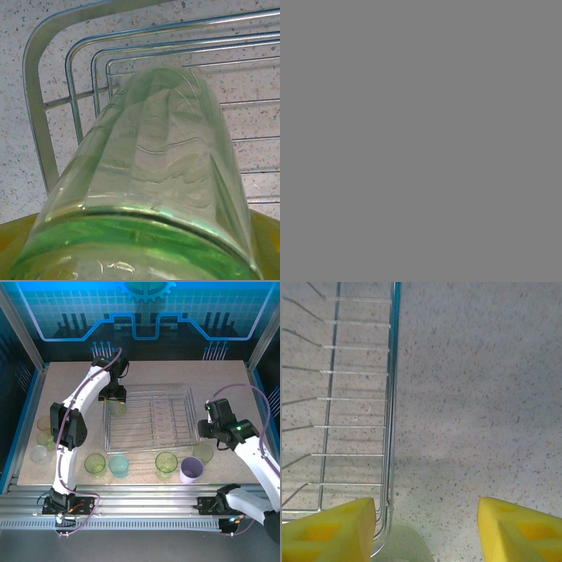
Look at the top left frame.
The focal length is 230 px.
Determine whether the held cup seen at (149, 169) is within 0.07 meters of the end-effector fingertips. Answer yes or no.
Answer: yes
